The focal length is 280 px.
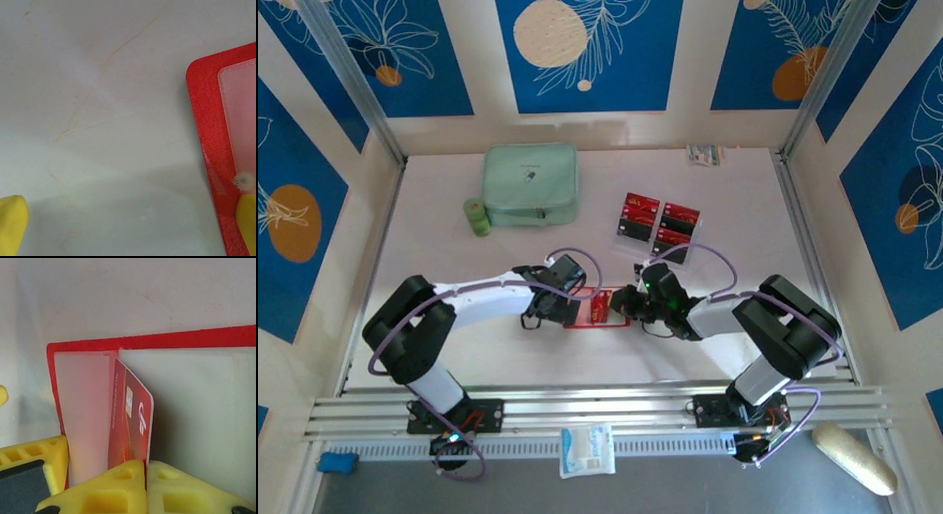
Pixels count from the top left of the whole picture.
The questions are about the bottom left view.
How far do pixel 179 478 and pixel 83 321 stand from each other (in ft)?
0.374

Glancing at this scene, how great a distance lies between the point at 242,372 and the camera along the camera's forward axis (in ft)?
0.268

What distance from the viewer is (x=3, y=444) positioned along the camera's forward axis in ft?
1.099

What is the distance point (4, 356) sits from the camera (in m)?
0.309

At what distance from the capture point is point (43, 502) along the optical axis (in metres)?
0.068

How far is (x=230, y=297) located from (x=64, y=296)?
12.6cm

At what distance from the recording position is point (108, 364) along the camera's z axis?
139mm

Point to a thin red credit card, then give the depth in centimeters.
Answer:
[131, 418], 11.3 centimeters

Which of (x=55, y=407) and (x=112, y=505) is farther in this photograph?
(x=55, y=407)

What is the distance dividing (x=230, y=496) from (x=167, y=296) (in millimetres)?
75

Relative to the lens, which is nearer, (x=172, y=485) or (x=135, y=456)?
(x=172, y=485)

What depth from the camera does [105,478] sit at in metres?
0.079

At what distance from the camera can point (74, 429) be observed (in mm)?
173

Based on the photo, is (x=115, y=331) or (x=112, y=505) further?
(x=115, y=331)

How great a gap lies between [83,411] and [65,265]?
0.095m

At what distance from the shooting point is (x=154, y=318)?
0.379 feet

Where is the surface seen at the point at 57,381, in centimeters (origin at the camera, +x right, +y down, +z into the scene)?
(-4.7, -0.4, 19.1)

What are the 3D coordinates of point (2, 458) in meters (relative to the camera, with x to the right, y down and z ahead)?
(-0.064, 0.037, 0.147)
